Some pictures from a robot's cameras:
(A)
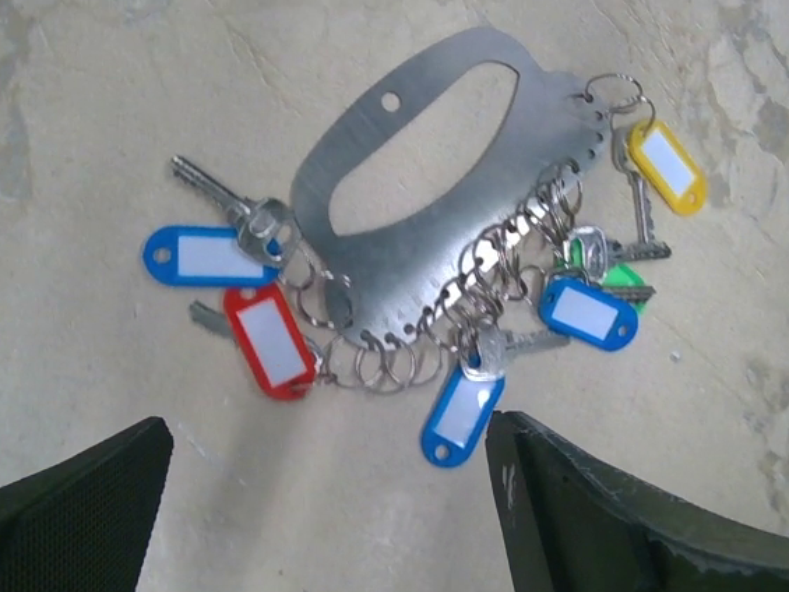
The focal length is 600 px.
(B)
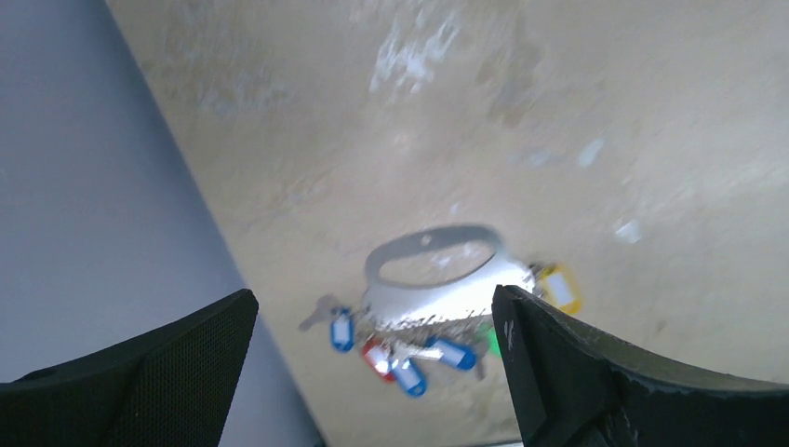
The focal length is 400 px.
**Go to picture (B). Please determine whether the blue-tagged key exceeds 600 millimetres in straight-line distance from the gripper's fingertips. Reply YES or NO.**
NO

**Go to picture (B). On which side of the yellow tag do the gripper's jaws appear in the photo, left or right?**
Left

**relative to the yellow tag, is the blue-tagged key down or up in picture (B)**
Down

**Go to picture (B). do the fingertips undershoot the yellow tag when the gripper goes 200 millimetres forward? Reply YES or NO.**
NO

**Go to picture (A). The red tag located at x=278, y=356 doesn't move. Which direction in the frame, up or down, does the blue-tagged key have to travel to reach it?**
Down

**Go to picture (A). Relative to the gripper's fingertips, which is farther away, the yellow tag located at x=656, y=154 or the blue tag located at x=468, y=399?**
The yellow tag

